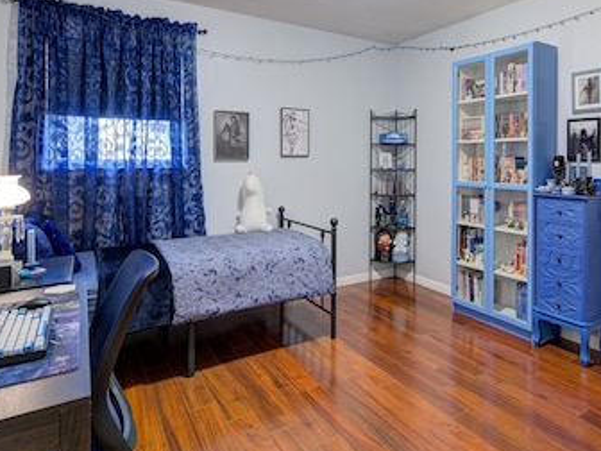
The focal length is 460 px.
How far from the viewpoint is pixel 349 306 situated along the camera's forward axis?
4.08 meters

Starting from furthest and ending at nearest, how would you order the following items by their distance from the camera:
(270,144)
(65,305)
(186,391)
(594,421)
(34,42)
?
(270,144), (34,42), (186,391), (594,421), (65,305)

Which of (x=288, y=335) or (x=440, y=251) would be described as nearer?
(x=288, y=335)

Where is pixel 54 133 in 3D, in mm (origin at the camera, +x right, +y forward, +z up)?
(-1690, 3431, 671)

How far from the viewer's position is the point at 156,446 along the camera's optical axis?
233 cm

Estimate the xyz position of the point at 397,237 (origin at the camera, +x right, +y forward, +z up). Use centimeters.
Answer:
(103, 464, -10)

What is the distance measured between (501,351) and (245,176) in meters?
2.53

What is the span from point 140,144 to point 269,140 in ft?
3.67

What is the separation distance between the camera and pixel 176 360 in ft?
10.6

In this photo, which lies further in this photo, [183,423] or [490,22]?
[490,22]

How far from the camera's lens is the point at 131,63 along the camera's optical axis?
11.7ft

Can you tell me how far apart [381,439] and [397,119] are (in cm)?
329

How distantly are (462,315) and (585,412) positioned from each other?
147 cm

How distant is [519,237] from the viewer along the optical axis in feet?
11.1

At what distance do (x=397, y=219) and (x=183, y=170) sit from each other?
7.10 feet

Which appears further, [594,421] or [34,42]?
[34,42]

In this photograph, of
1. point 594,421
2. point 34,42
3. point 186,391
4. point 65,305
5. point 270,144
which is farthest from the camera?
point 270,144

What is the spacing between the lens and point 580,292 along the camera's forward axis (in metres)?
2.75

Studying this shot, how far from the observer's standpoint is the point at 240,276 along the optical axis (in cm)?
307

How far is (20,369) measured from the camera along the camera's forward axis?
4.26ft

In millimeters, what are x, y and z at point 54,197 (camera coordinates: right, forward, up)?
(-1698, 3498, 222)

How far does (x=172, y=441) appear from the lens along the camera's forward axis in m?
2.36

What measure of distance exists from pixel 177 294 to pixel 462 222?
7.54ft
